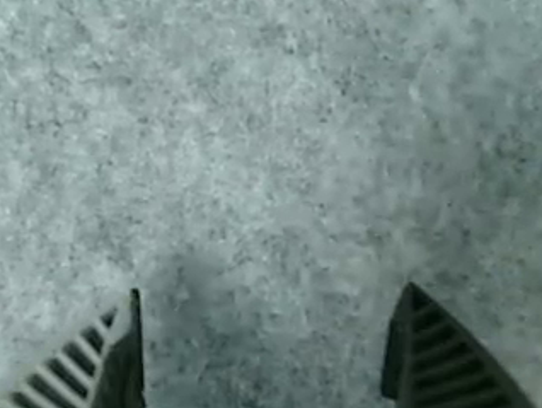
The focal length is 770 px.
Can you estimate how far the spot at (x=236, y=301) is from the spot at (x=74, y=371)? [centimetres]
Approx. 4.4 centimeters
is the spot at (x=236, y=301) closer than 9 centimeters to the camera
No
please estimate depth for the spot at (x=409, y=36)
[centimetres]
Approx. 14.8 centimeters
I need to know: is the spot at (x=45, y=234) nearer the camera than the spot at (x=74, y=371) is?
No
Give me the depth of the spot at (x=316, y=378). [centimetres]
Approx. 14.8 centimeters
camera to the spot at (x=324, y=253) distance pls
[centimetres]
Approx. 14.7 centimeters
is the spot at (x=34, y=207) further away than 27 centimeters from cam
No
